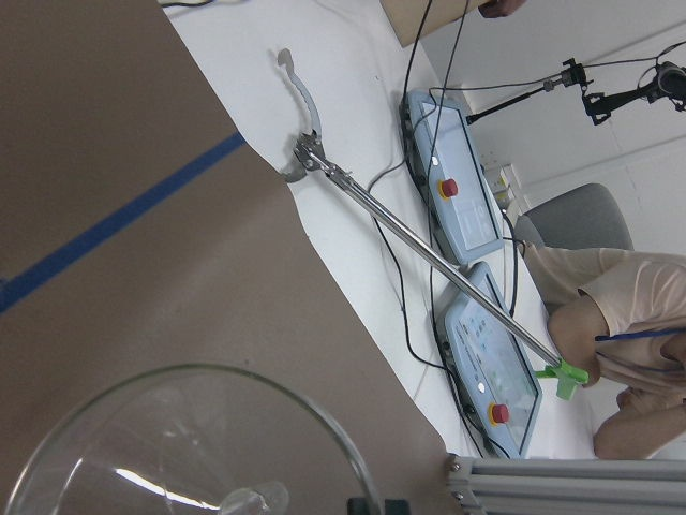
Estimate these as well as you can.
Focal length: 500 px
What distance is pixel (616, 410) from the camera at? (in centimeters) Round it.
~121cm.
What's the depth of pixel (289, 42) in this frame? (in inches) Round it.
~25in.
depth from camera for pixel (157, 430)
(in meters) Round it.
~0.24m.
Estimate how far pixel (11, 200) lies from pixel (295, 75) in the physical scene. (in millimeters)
~422mm.
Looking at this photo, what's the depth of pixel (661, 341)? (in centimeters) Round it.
~104cm.
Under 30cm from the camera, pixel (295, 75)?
No.
